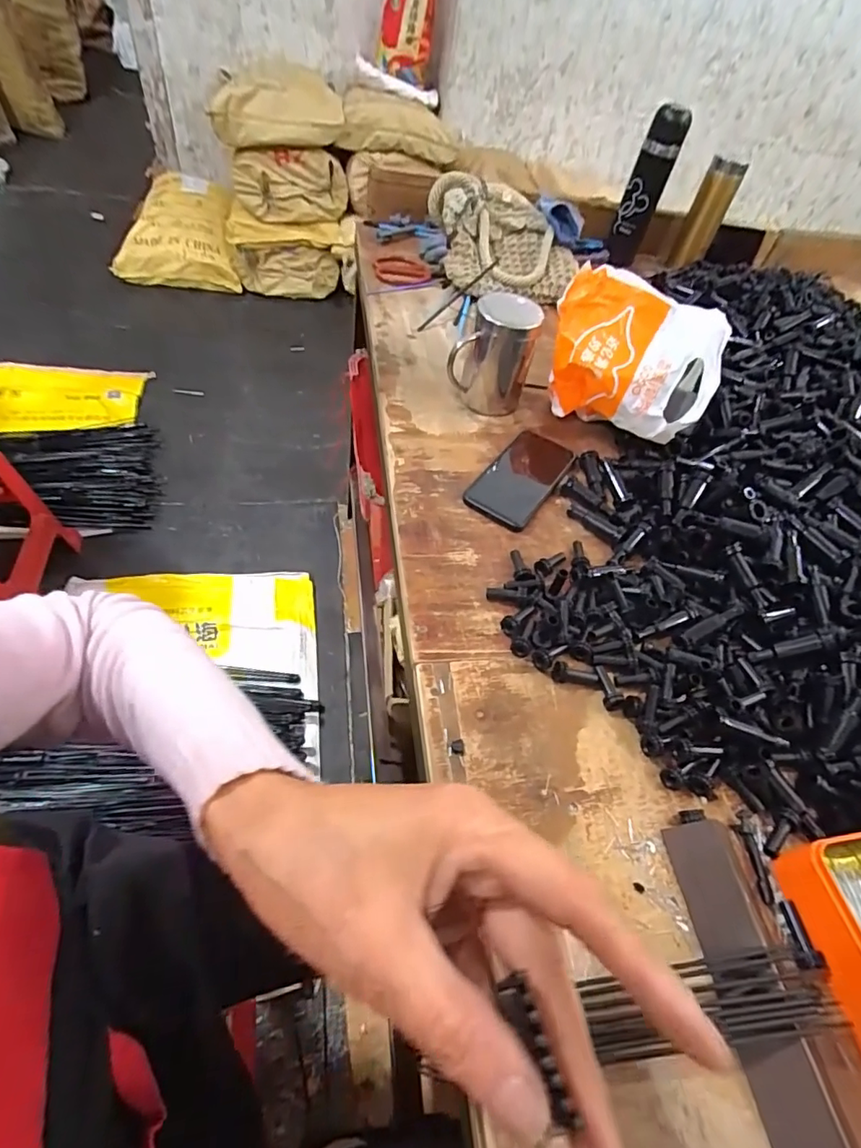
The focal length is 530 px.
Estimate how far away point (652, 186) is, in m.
0.945
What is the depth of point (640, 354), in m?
0.579
